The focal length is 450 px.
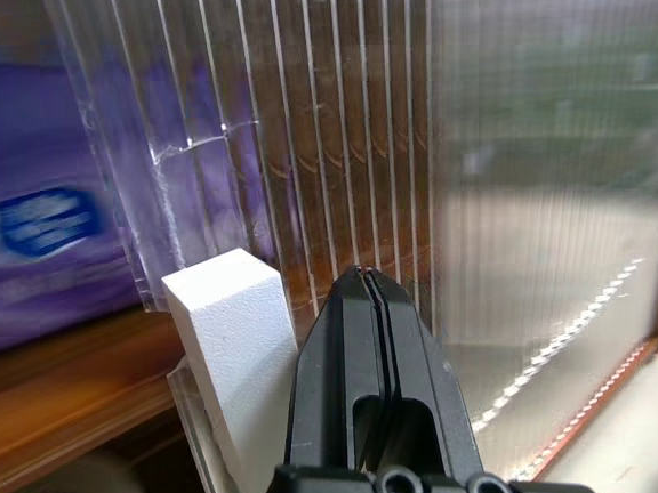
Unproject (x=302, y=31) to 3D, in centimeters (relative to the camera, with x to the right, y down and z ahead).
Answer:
(-0.6, -5.2, 10.8)

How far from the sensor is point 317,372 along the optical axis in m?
0.07

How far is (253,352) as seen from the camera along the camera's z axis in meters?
0.09

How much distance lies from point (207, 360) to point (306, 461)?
0.03 metres

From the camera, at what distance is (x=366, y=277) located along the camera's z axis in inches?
3.88

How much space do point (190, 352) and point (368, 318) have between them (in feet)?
0.12

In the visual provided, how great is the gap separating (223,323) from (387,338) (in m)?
0.03

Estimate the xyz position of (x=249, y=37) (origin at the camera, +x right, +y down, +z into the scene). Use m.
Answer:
(-0.018, -0.047, 0.100)

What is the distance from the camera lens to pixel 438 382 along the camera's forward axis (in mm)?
72

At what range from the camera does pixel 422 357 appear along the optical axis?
0.08 meters

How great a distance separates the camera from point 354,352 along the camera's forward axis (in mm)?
74

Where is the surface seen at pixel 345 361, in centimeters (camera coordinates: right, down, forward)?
(0.3, 1.9, 7.3)

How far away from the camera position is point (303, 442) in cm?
6.3

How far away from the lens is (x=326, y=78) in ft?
0.38

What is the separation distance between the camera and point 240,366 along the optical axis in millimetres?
84
